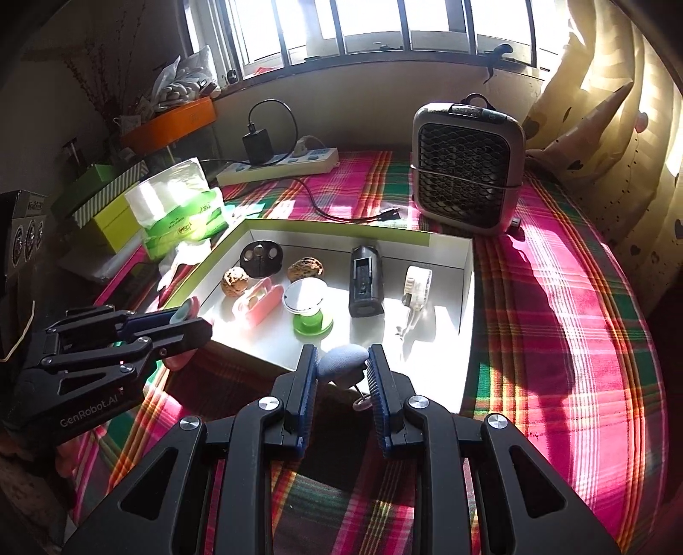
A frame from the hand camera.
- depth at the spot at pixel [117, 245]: 402mm
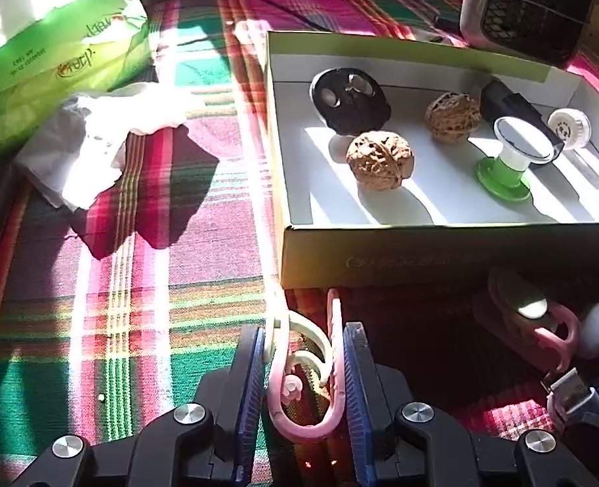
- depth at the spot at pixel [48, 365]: 122mm
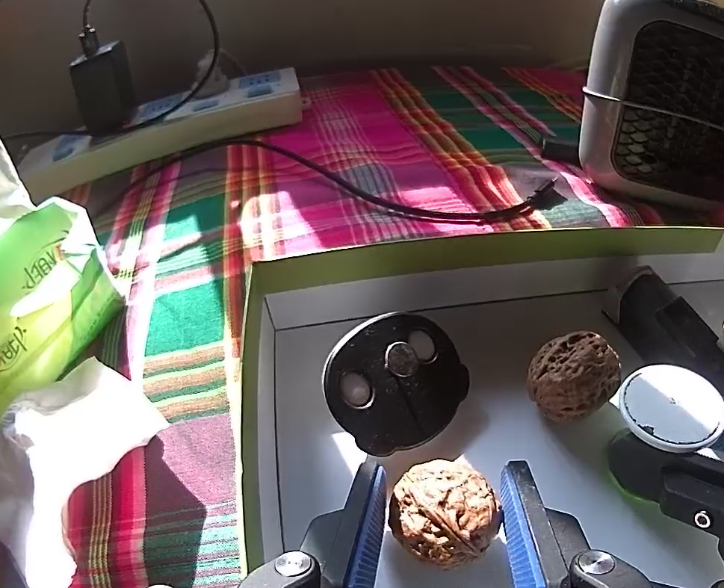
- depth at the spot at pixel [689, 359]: 133mm
